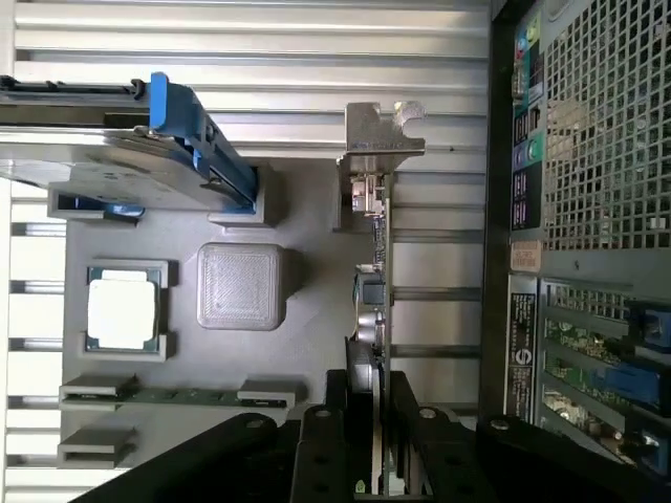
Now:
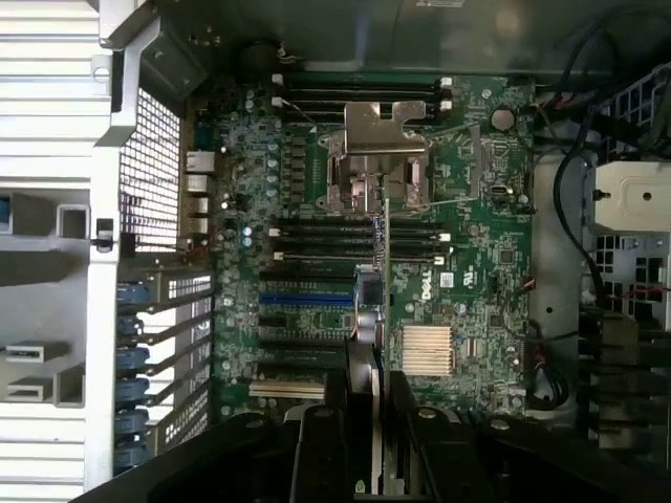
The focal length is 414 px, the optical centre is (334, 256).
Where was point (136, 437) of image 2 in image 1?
out of view
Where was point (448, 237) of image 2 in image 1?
out of view
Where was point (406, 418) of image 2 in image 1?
on the gripper
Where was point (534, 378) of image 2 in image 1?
out of view
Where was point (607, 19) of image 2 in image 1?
out of view
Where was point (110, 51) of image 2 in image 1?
out of view
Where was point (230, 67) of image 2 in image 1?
out of view
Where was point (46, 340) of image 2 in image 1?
[276, 379]
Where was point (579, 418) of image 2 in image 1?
out of view
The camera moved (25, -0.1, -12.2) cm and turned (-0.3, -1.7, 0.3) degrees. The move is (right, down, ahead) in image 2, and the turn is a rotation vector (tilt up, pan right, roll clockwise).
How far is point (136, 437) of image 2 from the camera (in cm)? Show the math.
In image 1: out of view, so can't triangulate
Depth ≈ 26.7 cm
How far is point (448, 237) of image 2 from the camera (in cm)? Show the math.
In image 1: out of view, so can't triangulate
Depth ≈ 34.9 cm
